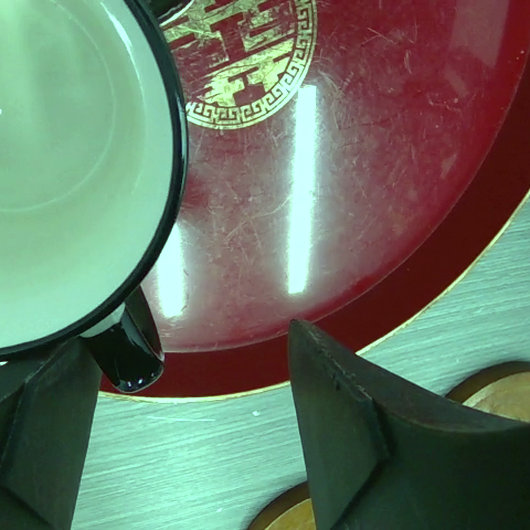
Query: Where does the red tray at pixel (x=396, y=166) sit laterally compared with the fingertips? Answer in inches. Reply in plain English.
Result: The lateral shift required before the jaws line up with the red tray at pixel (x=396, y=166) is 3.6 inches right.
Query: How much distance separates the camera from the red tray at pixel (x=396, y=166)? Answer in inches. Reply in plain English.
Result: The scene depth at the red tray at pixel (x=396, y=166) is 8.6 inches.
